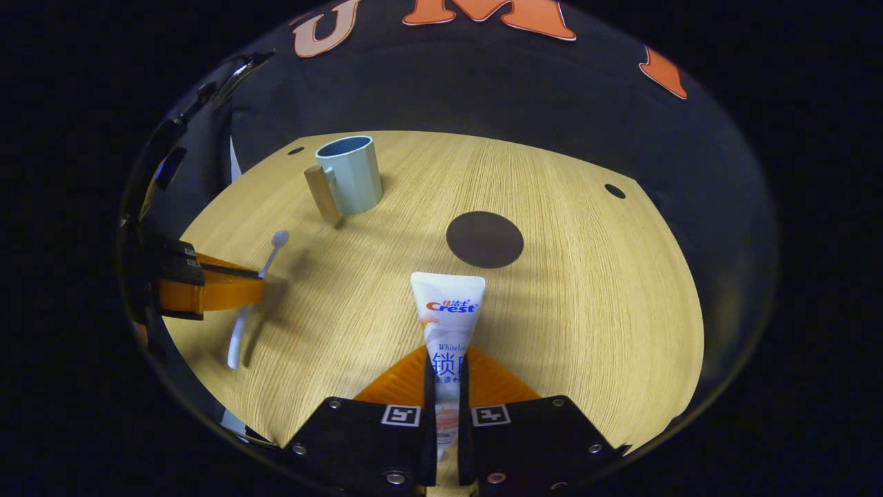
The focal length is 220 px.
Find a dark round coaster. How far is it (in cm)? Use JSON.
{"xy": [485, 240], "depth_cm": 24.2}
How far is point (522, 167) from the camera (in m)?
0.375
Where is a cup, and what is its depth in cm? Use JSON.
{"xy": [345, 156], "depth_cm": 20.3}
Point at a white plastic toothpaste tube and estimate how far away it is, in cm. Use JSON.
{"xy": [449, 294], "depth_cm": 13.1}
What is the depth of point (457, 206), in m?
0.284
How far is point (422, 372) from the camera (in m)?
0.105
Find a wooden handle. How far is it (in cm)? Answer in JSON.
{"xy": [314, 174], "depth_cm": 17.7}
